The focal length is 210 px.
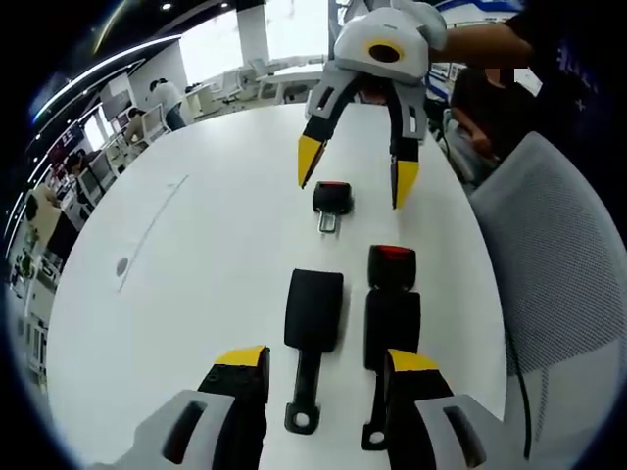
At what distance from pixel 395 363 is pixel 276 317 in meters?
0.143

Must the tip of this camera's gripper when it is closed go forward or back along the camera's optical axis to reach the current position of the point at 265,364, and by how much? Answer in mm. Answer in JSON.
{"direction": "back", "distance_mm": 24}

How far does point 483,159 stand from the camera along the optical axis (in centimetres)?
71.0

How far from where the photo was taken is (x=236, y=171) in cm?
34.7

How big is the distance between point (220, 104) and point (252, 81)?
2.382 ft

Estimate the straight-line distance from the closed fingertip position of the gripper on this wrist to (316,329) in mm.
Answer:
55

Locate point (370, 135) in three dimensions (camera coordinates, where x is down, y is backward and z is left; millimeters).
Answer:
(-257, -406, -109)

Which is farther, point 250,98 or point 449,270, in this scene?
point 250,98

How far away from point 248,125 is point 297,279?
511mm

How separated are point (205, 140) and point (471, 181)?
1.084m

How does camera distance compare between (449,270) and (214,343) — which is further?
(449,270)

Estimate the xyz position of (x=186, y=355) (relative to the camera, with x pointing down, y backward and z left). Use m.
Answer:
(0.118, -0.174, 0.152)

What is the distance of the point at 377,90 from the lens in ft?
0.550

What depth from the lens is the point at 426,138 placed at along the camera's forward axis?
16.24 inches

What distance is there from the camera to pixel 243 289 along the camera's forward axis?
0.219 meters

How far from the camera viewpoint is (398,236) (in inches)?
9.88

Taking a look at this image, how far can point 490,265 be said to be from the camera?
21.9 centimetres

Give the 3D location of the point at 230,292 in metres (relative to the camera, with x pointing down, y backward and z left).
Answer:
(0.048, -0.218, 0.104)

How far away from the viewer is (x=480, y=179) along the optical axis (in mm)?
742

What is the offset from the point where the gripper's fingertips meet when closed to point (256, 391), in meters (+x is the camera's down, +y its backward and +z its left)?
(-0.001, 0.048, 0.030)

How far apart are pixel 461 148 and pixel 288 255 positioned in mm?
1052

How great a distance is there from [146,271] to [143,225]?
0.124m

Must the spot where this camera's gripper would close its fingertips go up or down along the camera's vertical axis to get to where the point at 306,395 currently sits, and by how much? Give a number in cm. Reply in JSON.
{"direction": "down", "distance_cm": 7.0}

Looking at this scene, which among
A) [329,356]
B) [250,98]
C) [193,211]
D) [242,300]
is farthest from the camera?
[250,98]

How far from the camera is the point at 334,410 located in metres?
0.149

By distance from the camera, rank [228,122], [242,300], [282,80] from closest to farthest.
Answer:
[242,300] → [228,122] → [282,80]

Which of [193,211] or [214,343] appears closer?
[214,343]
